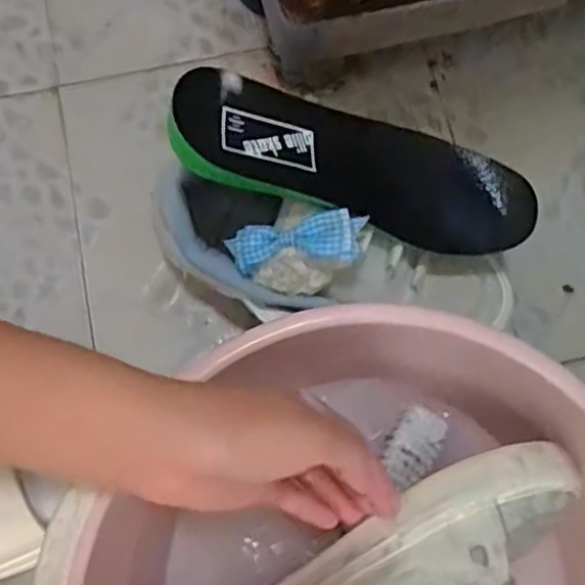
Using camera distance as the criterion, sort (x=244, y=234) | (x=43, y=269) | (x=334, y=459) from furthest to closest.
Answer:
(x=43, y=269)
(x=244, y=234)
(x=334, y=459)

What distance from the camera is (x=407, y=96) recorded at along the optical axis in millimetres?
535

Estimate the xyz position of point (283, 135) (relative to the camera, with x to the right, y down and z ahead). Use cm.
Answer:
(-0.5, -9.1, 38.3)

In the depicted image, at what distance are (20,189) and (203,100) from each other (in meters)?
0.23

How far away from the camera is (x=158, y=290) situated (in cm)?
49.3

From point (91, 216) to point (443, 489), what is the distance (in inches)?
12.64

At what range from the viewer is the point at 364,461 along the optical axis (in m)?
0.32

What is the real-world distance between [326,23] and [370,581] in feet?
1.19

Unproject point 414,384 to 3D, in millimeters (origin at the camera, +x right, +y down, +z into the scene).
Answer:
(78, 58, 432)

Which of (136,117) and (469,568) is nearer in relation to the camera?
(469,568)

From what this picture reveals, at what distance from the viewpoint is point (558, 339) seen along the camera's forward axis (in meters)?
0.49

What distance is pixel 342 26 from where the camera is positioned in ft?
1.57

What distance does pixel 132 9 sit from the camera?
1.811 ft

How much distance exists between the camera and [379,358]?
15.82 inches

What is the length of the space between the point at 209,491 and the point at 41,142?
1.131ft

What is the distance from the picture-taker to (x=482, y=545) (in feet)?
1.11

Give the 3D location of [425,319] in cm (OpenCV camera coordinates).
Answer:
(7.2, 1.4, 36.4)

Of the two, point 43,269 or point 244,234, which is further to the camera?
point 43,269

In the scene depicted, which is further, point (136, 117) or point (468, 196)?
point (136, 117)

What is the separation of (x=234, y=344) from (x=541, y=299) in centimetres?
25.6

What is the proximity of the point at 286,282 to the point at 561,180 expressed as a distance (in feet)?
0.85

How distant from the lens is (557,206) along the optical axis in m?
0.51

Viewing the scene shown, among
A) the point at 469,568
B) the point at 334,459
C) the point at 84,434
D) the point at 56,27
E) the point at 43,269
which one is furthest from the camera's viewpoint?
the point at 56,27
